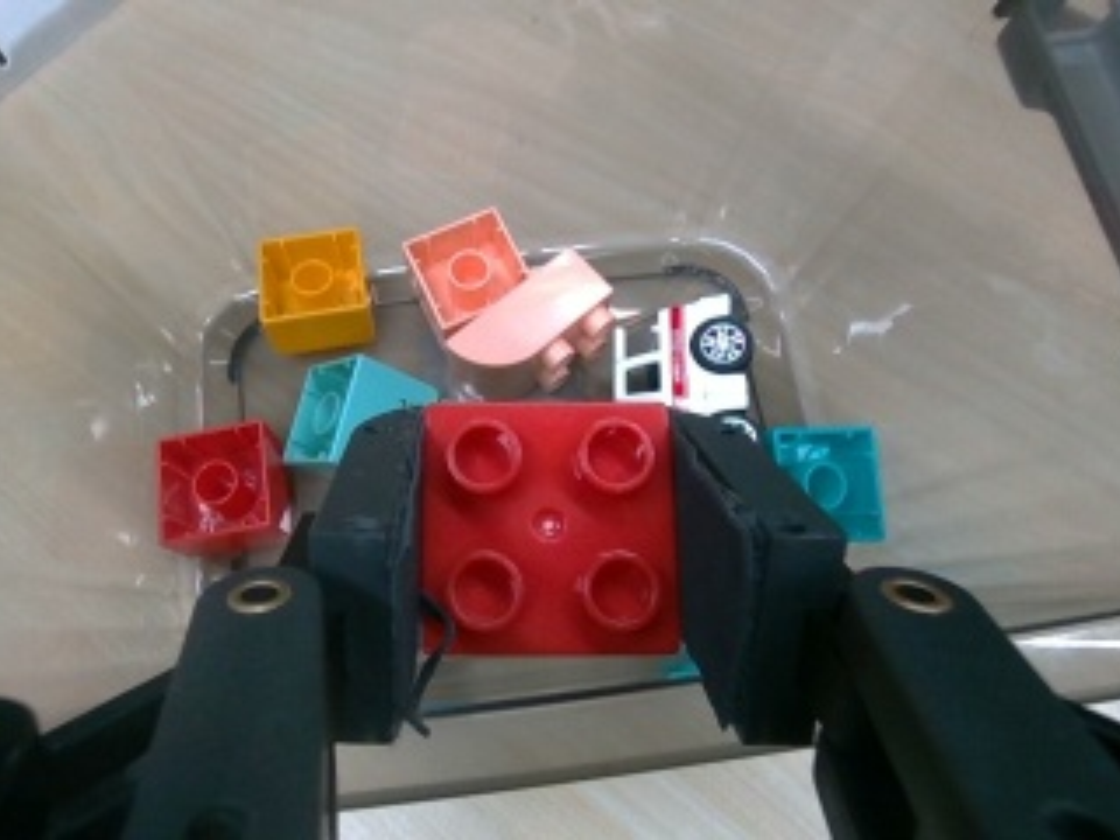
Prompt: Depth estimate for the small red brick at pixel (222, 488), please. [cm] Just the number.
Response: 21.5

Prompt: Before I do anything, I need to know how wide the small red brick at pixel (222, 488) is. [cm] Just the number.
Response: 3.7

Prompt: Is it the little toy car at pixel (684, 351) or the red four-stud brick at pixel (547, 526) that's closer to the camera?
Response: red four-stud brick

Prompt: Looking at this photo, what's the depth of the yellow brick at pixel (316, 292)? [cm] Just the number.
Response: 23.2

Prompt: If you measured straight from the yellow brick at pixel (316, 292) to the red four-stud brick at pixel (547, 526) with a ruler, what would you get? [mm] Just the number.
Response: 159

